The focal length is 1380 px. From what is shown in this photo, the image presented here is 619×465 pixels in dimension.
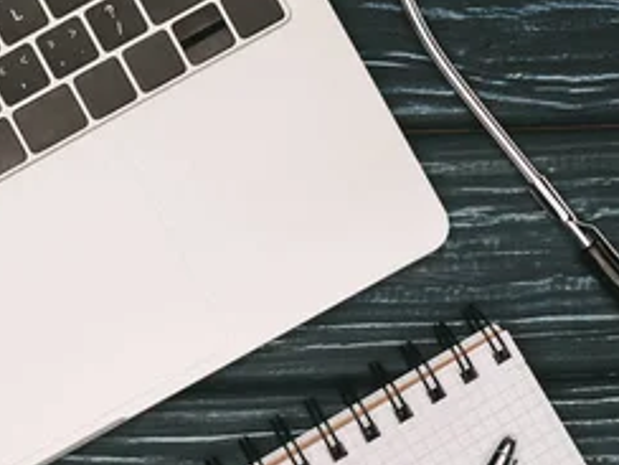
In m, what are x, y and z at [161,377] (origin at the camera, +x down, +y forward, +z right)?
(0.07, 0.66, -0.07)

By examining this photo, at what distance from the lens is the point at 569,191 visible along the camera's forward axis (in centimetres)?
73

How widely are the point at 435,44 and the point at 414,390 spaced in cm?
18

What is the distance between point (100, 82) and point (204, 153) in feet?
0.20

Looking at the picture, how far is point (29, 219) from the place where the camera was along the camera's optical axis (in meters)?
0.66

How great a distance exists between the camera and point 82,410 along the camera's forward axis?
0.66m

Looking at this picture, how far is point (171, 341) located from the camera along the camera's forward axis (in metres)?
0.66

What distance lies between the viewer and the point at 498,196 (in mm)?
732

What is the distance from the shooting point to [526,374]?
0.71 metres

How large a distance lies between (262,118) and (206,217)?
55 mm

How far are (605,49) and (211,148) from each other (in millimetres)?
223

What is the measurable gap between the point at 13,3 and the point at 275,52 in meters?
0.13

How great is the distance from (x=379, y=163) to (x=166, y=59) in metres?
0.11

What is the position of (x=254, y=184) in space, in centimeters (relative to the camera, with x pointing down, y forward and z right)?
(-2, 67, -3)

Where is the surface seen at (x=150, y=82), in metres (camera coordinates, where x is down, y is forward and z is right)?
(-0.07, 0.67, -0.08)

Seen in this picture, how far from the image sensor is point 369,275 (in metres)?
0.67

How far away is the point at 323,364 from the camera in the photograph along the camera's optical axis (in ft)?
2.38

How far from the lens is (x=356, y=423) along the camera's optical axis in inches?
27.9
